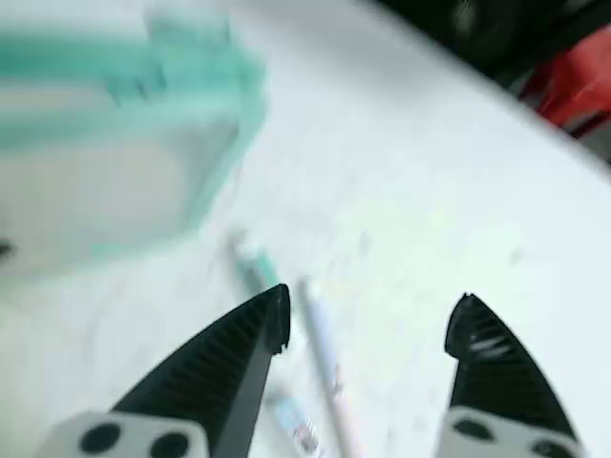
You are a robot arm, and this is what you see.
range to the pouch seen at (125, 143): 304mm
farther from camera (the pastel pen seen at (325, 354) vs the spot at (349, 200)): the spot at (349, 200)
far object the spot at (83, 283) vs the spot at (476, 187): the spot at (476, 187)
